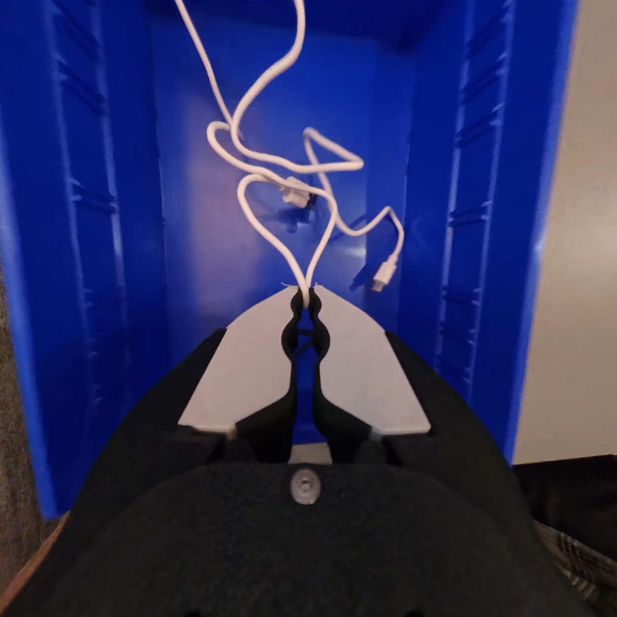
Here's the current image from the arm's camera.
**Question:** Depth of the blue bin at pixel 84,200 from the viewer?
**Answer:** Approx. 11.7cm

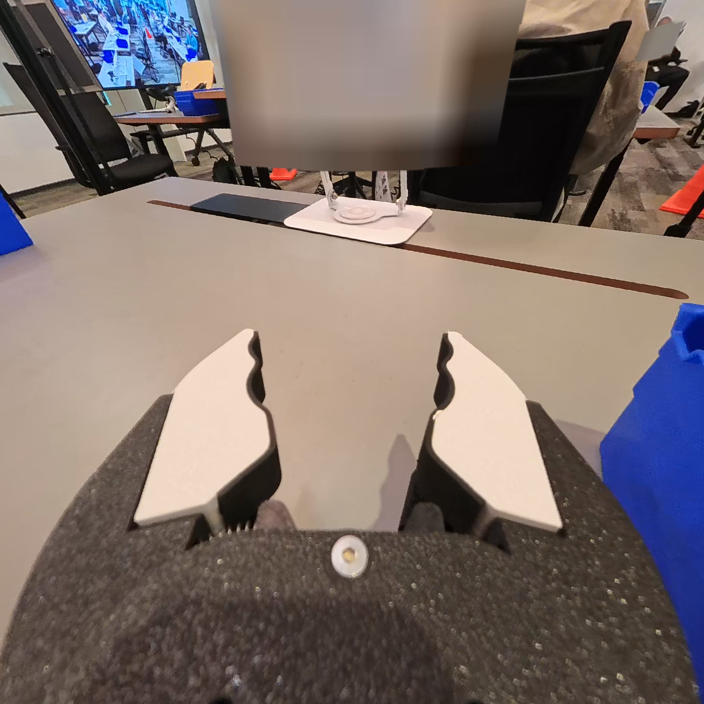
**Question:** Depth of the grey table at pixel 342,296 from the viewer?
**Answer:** Approx. 34.1cm

